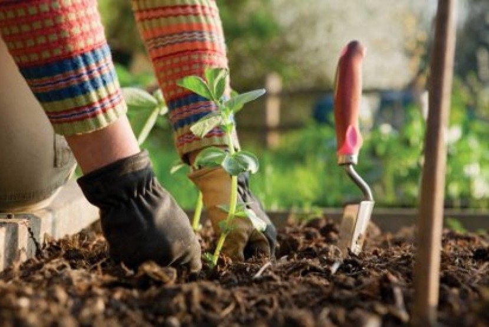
Which of the black gardening glove at (140, 214) and the garden trowel at (350, 144) is at the front, depth-wise?
=> the black gardening glove
Camera-to-glove cuff at (117, 179) range? I need it in m. No need to be exact.
=> approx. 1.2 metres
How far is the spot at pixel (172, 74) from me, looking through this camera? I need it in m. No need to be exact.
=> approx. 1.4 metres
I'd like the distance from the camera to the seedling plant at (228, 153). I need it in m. No need to be exact.
=> approx. 1.3 metres
What's the depth to the tan leather glove at (243, 226)? I need it in m. No need to be exact.
=> approx. 1.4 metres
What's the z-distance of the spot at pixel (178, 234) from the camera? I need it in m. No need to be exact.
=> approx. 1.2 metres
At what distance from the camera does the spot at pixel (78, 46) appear? I need it in m. No need to be exact.
=> approx. 1.2 metres
I'd like the distance from the camera to the spot at pixel (34, 77). I need it in m. No need to be exact.
=> approx. 1.2 metres
